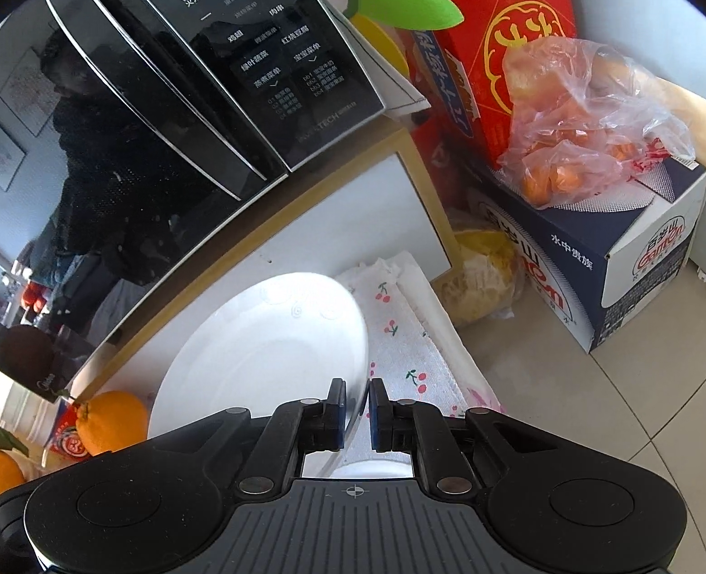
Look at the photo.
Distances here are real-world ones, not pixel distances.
The Euclidean distance from point 237,440 to point 272,162 measures 171 mm.
Looking through the camera, point 576,315 is about 400 mm away.
Compared with point 237,440, point 320,84 is farther from the lens by 99 mm.
Point 207,112 lies at roughly 166 mm from the camera.
Straight-line distance, point 207,112 to point 576,315: 484 mm.
From the lens, point 569,202 is about 310 mm away.
Of point 272,162 and point 214,437, the one in front from the camera's view is point 214,437.
distance from point 214,437 to point 569,202 is roughly 384 mm
